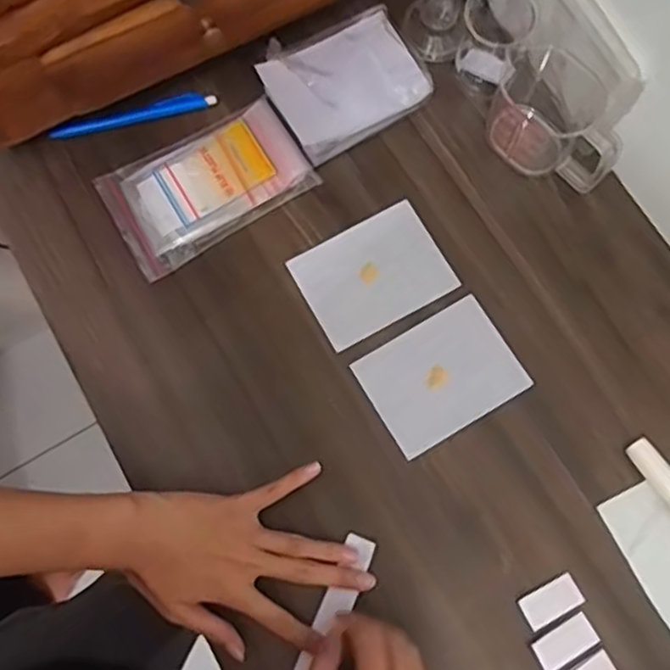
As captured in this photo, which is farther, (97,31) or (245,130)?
(245,130)

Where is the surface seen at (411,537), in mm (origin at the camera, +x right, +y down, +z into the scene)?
(55, 145, 482)

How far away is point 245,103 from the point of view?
561 mm

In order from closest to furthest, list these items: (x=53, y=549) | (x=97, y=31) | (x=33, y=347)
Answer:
(x=53, y=549) → (x=97, y=31) → (x=33, y=347)

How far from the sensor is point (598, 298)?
20.90 inches

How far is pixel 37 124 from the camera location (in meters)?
0.533

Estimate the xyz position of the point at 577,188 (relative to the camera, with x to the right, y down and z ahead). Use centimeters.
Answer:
(19.1, -11.5, 52.8)

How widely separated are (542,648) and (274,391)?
259 mm

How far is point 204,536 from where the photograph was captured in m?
0.438

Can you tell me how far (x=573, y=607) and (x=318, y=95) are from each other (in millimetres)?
410

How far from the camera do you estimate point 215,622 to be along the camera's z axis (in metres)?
0.452

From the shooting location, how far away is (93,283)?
1.737 feet

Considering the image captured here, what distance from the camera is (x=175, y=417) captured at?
51.7 cm

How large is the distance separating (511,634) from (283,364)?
25.0 centimetres

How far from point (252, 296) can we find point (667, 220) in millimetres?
332

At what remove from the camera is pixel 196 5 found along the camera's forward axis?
19.02 inches

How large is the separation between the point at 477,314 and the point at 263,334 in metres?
0.166

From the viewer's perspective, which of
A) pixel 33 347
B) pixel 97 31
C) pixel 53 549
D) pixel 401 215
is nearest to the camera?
pixel 53 549

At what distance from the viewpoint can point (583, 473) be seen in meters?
0.490

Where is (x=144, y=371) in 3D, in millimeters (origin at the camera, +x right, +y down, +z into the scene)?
(-147, 29, 520)

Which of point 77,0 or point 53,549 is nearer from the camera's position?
point 53,549

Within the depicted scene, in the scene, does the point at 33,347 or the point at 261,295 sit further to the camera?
the point at 33,347

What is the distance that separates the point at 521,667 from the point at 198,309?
13.56 inches
